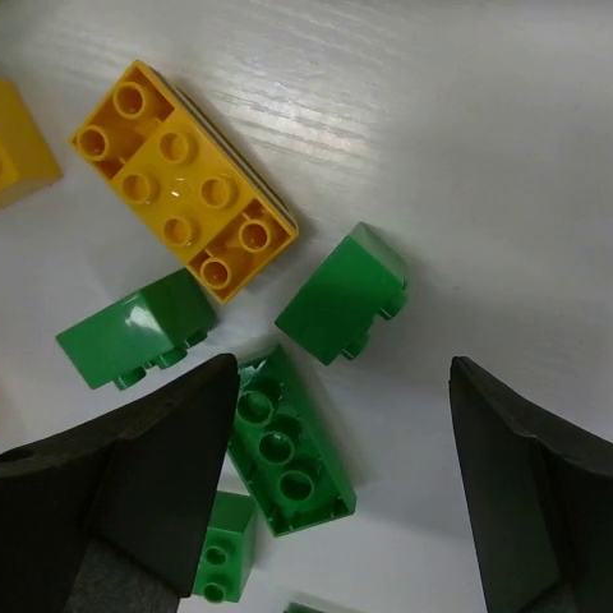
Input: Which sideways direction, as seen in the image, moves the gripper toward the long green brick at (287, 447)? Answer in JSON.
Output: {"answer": "left"}
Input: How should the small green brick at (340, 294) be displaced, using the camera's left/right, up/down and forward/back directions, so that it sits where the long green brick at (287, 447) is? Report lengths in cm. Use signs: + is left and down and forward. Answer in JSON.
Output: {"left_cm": 2.0, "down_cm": 5.2, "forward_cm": 4.0}
